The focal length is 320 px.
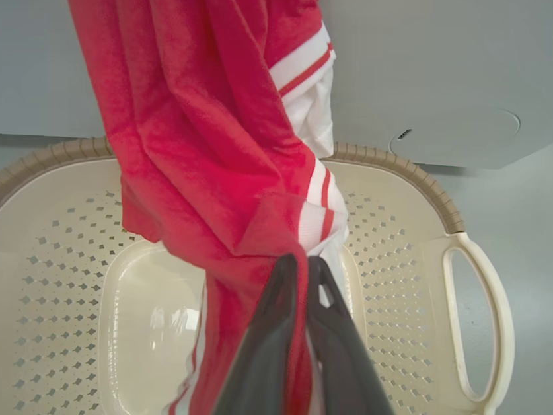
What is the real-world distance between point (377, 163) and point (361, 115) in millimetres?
73

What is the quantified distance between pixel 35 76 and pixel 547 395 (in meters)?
0.535

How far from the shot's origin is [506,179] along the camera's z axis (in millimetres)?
386

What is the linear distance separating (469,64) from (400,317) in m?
0.159

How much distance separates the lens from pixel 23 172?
0.531ft

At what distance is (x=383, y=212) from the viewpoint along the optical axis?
0.196 meters

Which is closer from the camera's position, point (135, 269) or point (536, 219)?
point (135, 269)

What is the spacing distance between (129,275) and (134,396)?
0.092 metres

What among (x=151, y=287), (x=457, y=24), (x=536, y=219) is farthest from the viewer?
(x=536, y=219)

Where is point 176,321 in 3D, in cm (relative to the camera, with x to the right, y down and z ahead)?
(-8.1, 9.3, 25.9)

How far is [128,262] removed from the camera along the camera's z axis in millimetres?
262

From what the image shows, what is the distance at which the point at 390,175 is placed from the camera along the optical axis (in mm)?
177

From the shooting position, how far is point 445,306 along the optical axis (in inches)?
6.47

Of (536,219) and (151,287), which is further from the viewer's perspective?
(536,219)

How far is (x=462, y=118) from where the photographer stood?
0.245 metres

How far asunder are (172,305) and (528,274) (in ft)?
1.302

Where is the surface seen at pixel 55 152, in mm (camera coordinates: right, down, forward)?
(-107, -26, 163)

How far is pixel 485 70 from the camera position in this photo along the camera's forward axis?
190mm

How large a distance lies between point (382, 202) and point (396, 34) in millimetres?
90

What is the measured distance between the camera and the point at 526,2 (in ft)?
0.470

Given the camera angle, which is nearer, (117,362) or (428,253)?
(428,253)

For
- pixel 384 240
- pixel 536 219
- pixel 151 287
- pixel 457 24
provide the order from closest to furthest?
pixel 457 24 → pixel 384 240 → pixel 151 287 → pixel 536 219

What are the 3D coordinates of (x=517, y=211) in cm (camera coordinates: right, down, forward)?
(30.1, 0.4, 37.8)
